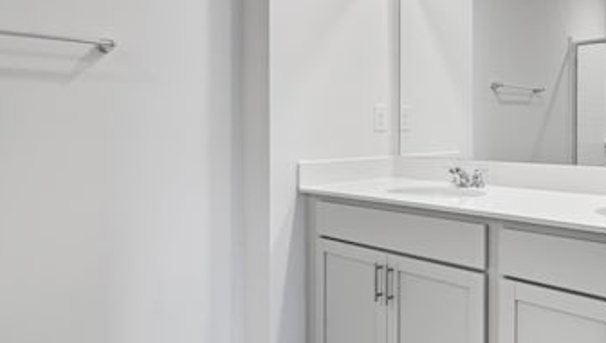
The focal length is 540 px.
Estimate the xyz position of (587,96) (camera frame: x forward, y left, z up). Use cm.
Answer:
(179, -102, 27)

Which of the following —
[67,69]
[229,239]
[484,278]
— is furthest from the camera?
[229,239]

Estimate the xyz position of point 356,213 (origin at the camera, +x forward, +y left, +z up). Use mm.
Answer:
(1920, -198, -152)

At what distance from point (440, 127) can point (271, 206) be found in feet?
2.72

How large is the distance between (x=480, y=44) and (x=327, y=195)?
91cm

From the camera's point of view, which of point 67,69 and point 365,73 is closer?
point 67,69

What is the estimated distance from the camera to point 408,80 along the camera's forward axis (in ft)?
8.01

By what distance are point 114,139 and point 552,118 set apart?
1.53 m

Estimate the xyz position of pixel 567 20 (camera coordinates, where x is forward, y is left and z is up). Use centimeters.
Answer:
(183, -97, 55)

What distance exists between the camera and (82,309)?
1.85m

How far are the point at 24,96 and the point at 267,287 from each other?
39.3 inches

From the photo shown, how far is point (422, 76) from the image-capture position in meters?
2.39

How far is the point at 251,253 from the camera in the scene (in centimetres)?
216

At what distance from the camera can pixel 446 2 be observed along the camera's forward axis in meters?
2.30

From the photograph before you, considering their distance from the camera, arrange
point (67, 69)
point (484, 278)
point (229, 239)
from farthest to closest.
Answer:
1. point (229, 239)
2. point (67, 69)
3. point (484, 278)

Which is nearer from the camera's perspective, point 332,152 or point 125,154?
point 125,154

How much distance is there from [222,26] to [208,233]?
2.58 feet

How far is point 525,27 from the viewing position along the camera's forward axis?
6.50 ft

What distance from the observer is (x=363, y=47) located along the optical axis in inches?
93.3

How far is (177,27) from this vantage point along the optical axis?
202 cm

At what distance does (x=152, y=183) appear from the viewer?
1977 millimetres

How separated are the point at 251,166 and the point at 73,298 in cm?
73

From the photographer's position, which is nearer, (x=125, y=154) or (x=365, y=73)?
(x=125, y=154)
